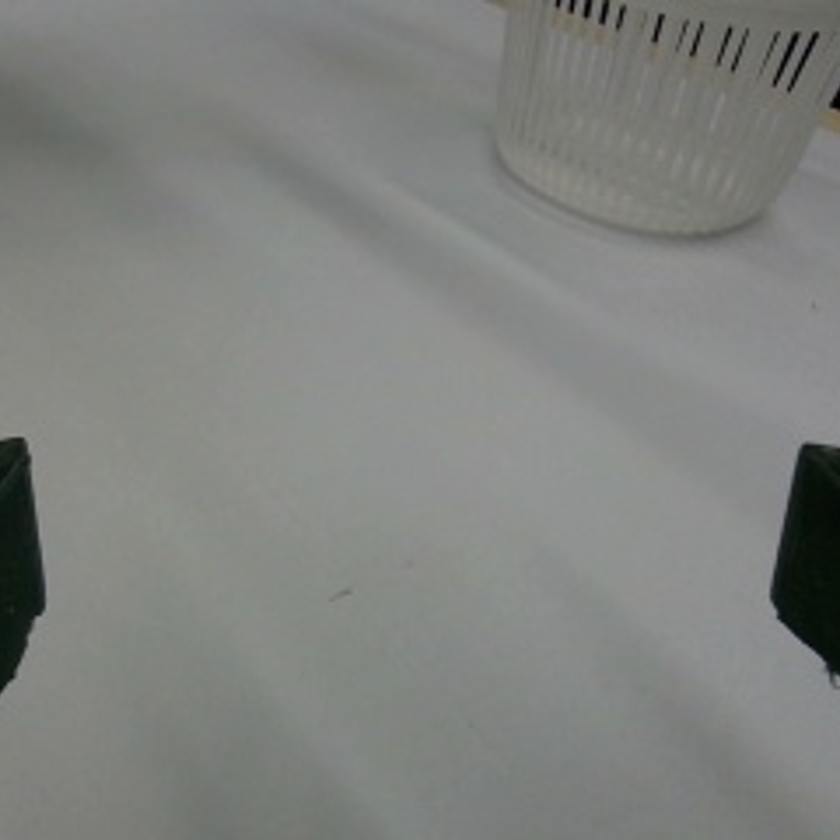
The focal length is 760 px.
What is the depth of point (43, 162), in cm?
35.0
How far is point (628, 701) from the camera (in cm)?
16.6
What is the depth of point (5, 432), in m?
0.222
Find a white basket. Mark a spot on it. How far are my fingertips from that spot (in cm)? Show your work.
Where the fingertips would meet: pixel (401, 463), depth ≈ 11.2 cm
White basket: pixel (666, 96), depth ≈ 27.7 cm
Ahead = object depth − fingertip depth = 27.7 − 11.2 = 16.5 cm
Right of the fingertips ≈ 11.0 cm
Down from the fingertips ≈ -12.5 cm
Total distance = √(ahead² + right² + down²) = √(16.5² + 11.0² + (-12.5)²) = 23.4 cm
